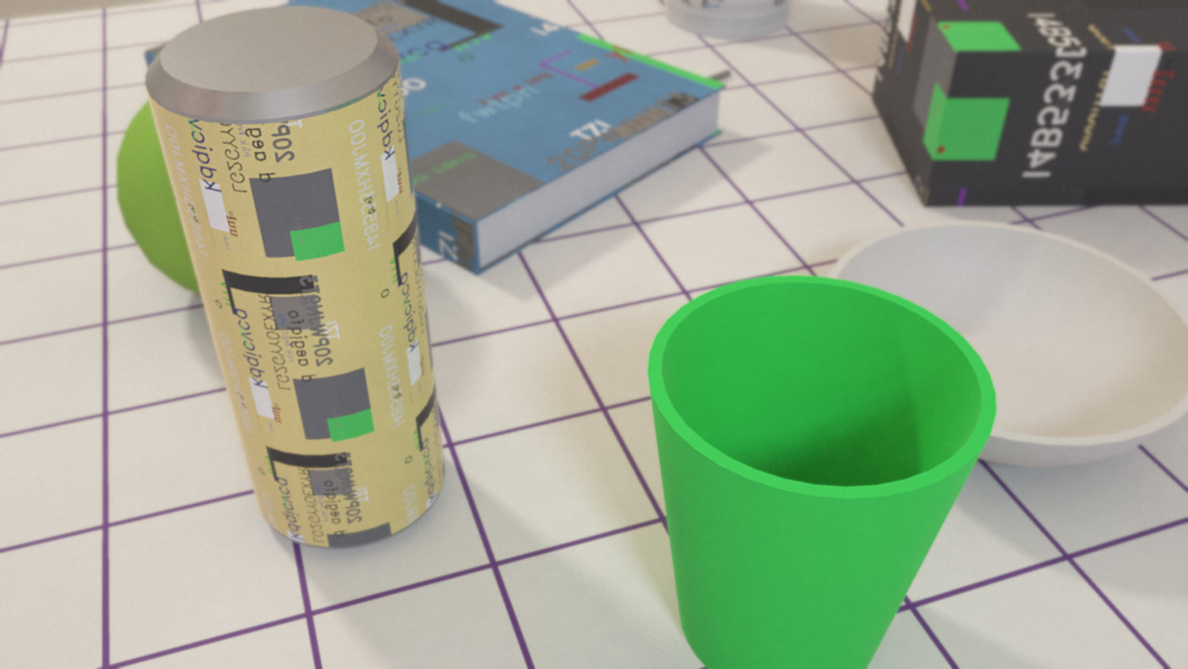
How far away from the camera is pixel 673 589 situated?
0.286m

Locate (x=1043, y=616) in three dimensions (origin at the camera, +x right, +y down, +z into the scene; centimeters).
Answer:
(11.5, 7.2, 28.0)

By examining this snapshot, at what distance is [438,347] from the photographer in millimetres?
366

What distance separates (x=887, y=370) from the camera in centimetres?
25.8

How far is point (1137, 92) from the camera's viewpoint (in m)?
0.408

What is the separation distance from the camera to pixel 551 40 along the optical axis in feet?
1.676

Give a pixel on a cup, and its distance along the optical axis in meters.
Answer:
(815, 421), 0.275 meters

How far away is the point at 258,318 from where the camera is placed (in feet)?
0.804

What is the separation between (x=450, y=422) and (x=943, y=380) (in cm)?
15.5

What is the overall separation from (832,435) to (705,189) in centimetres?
19.4

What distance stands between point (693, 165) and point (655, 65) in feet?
0.183

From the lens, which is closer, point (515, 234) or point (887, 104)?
point (515, 234)

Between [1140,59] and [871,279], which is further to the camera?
[1140,59]

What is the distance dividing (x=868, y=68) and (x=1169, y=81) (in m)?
0.162

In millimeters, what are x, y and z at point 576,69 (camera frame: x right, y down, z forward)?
(-8, -118, 486)

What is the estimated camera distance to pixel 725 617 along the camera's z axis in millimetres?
244

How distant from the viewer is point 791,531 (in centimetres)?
21.2

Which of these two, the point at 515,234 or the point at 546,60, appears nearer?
the point at 515,234
